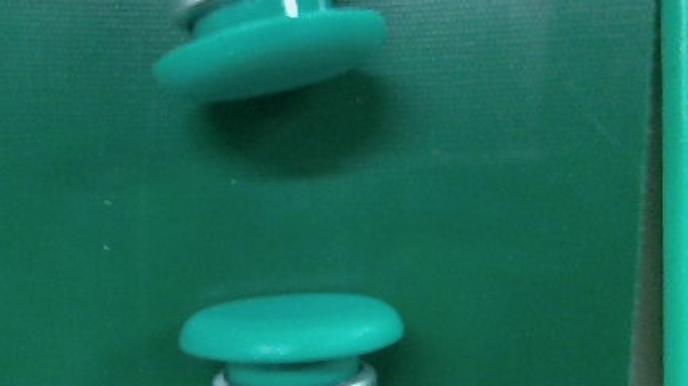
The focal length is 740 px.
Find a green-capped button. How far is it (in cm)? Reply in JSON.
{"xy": [291, 342], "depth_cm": 12.0}
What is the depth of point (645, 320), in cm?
20.4
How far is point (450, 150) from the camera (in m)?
0.137
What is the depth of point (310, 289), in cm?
14.1
